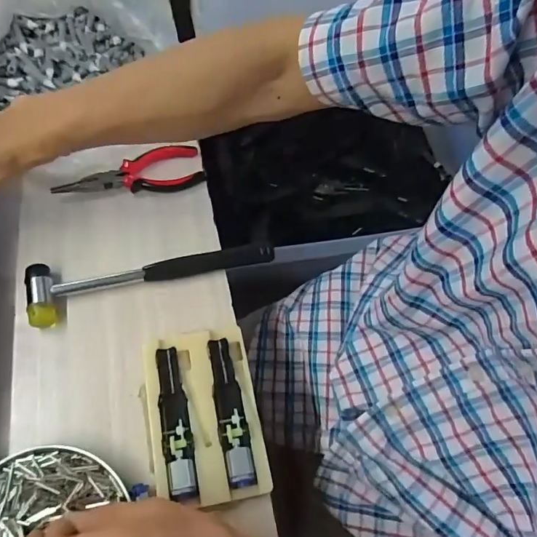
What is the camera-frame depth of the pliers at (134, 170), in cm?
48.1
